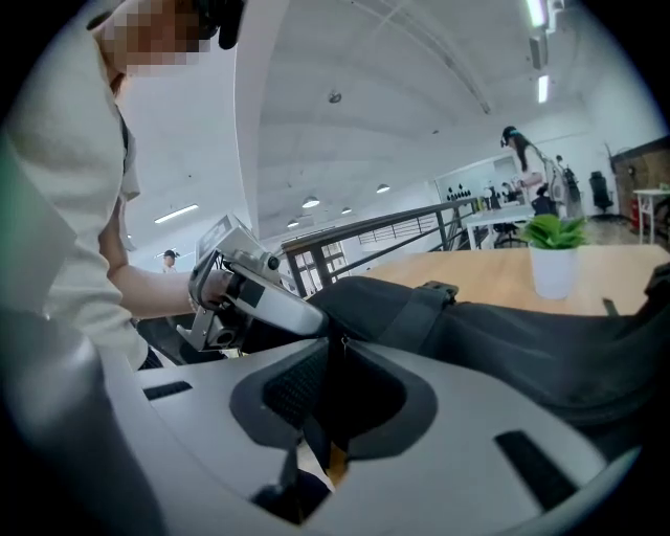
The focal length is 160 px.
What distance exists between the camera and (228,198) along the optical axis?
3719mm

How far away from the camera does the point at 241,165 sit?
4.998ft

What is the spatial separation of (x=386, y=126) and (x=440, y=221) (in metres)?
3.81

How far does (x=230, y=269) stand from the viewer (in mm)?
142

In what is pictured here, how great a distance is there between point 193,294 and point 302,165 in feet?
16.90

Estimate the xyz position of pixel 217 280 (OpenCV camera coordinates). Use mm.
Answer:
(-124, 17, 141)

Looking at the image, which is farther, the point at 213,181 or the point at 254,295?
the point at 213,181

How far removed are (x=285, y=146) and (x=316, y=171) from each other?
1642 millimetres

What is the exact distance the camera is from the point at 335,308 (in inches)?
4.77

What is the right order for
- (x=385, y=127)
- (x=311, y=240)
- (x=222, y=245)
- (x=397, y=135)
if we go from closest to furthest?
(x=222, y=245) → (x=311, y=240) → (x=385, y=127) → (x=397, y=135)

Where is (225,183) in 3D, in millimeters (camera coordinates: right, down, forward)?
(-2695, -1939, 3125)

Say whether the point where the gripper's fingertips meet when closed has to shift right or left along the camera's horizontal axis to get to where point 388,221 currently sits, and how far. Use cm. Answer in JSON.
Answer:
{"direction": "right", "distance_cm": 37.6}

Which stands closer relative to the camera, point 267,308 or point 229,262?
point 267,308

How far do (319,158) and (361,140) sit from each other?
1331 mm

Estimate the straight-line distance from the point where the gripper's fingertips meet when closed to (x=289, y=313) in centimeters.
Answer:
3.4

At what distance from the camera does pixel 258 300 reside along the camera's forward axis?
0.12 metres

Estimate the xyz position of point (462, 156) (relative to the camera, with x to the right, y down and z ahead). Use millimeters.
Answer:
(4655, -3982, 4260)

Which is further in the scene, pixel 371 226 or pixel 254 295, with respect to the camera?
pixel 371 226

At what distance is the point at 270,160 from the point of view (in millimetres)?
3539

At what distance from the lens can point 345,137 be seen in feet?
11.69

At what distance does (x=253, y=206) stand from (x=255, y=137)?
205.2 cm

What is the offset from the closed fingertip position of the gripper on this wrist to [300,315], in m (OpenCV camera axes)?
(-0.020, -0.014, 0.008)

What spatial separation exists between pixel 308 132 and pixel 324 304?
4.28 metres

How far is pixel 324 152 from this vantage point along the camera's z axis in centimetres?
395.7

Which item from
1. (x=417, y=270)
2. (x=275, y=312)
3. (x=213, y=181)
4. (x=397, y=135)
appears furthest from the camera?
(x=397, y=135)

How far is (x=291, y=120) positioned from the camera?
2522 millimetres
